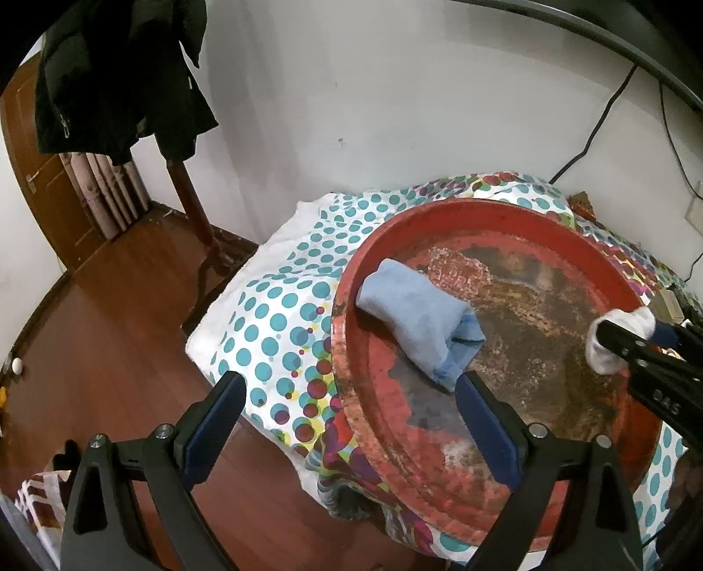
the spot at pixel (505, 153) observed depth: 37cm
the spot at pixel (399, 302) depth (from camera): 18cm
depth reading for the spot at pixel (561, 306): 21cm
3D dist the spot at pixel (477, 483) to the spot at pixel (152, 254): 189cm
the spot at pixel (251, 444) distance from viewpoint: 72cm
range to the spot at pixel (152, 254): 139cm
